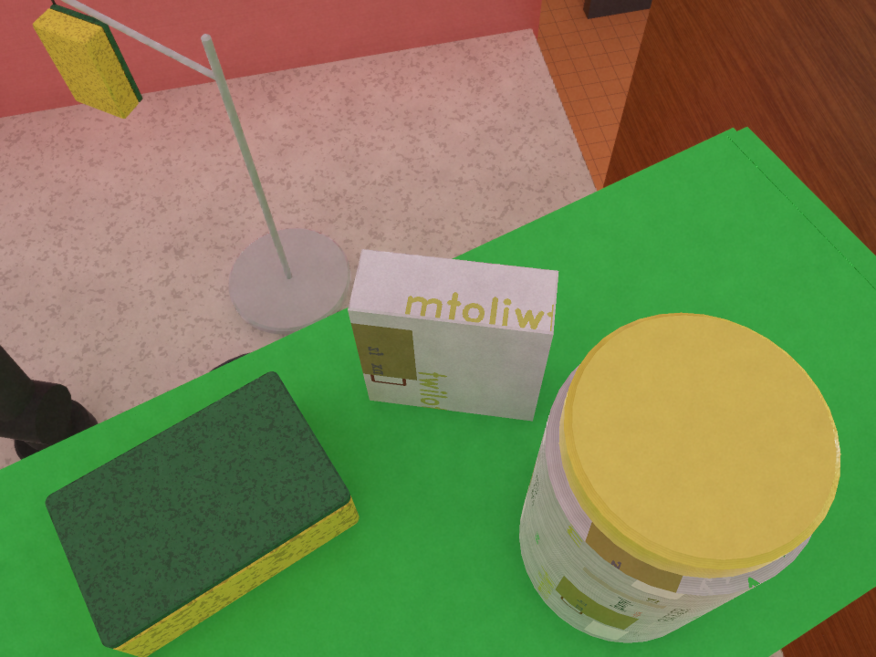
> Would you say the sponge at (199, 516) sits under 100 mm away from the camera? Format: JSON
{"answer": false}
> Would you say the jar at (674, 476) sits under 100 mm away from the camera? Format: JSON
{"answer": false}
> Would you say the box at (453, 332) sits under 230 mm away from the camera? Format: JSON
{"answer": false}
